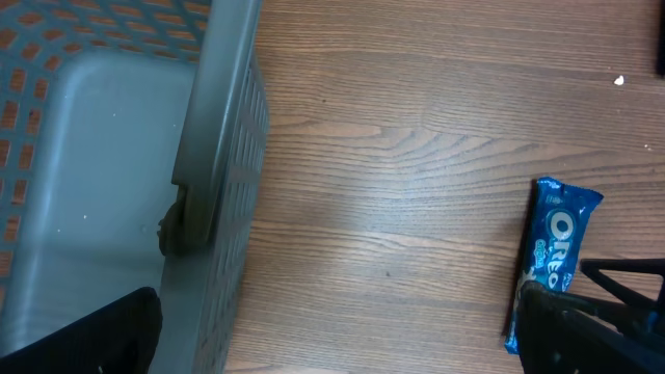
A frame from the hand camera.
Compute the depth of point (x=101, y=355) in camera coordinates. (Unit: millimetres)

73 mm

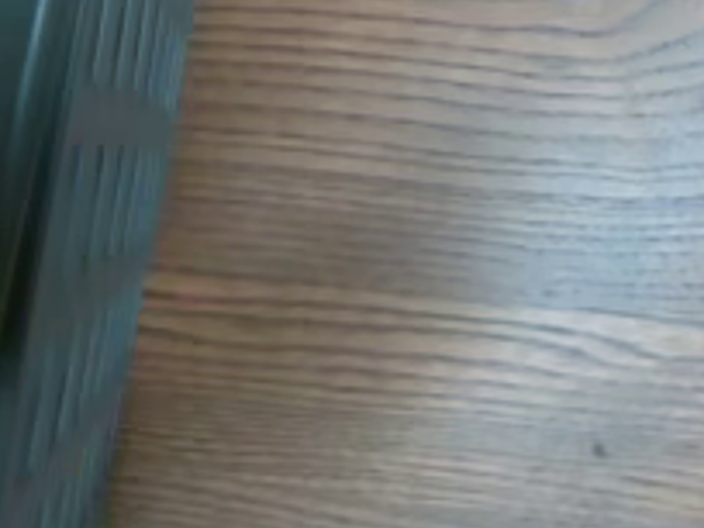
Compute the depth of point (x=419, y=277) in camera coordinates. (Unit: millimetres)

395 mm

